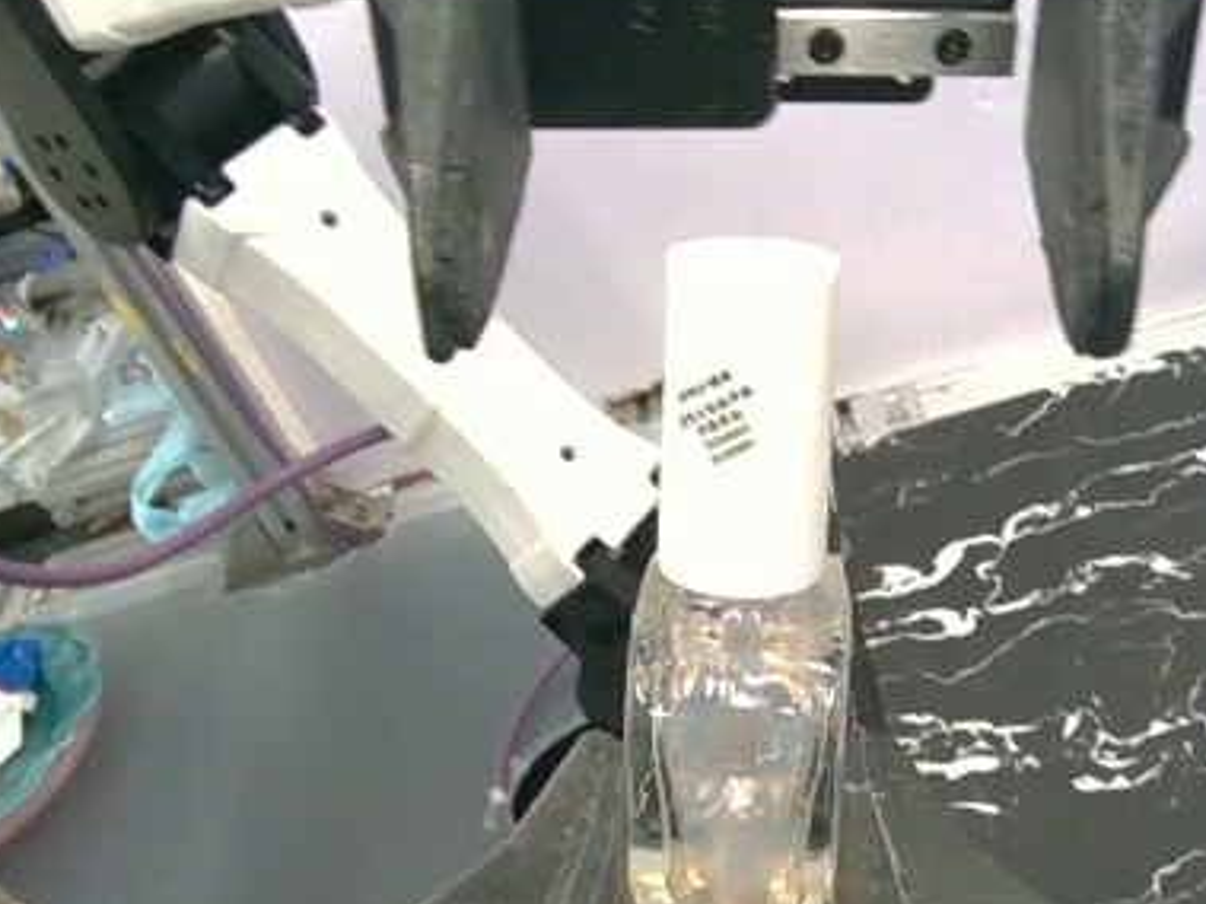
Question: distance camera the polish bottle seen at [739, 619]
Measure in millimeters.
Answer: around 125 millimeters

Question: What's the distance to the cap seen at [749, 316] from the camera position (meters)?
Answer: around 0.118 meters

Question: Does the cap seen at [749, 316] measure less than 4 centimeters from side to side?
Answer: yep

